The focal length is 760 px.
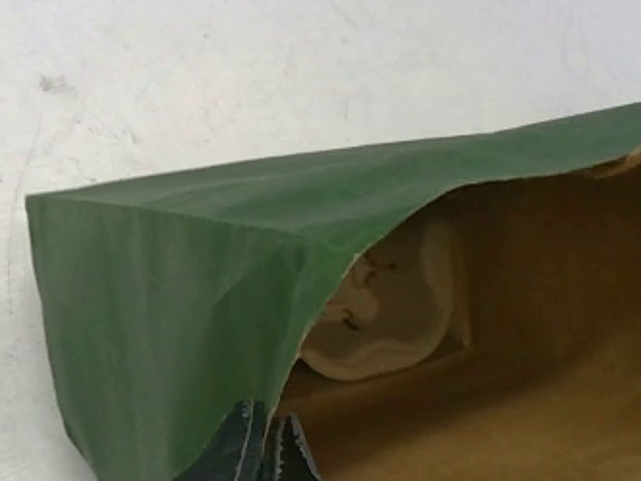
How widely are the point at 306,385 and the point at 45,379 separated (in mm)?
130

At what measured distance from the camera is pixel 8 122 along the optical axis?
430 mm

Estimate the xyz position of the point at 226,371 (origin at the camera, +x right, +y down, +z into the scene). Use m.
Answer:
(-0.020, 0.028, 0.160)

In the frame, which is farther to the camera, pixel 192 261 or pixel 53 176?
pixel 53 176

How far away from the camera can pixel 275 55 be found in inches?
20.57

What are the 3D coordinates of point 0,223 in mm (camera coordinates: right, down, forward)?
(-170, -9, 400)

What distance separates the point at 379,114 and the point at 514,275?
0.20m

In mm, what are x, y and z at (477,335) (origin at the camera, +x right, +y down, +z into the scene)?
(79, 48, 381)

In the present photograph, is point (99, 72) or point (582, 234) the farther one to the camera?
point (99, 72)

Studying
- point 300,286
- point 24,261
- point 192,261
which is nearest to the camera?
point 300,286

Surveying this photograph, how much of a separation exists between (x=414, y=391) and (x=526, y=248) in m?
0.09

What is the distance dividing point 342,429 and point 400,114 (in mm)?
261

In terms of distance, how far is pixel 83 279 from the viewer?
0.869 feet

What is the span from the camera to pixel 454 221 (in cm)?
38.3

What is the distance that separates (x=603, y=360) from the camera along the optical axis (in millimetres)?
327

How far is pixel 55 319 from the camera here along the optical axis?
1.011ft

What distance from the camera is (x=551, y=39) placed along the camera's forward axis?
0.63 m

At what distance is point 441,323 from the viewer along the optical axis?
391 mm

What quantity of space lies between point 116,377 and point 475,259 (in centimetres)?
19.8

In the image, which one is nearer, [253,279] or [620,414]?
[253,279]

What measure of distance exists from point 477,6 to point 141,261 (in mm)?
481

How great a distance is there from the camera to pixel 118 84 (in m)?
0.47

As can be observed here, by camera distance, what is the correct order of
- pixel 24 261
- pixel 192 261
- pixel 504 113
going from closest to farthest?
pixel 192 261 < pixel 24 261 < pixel 504 113
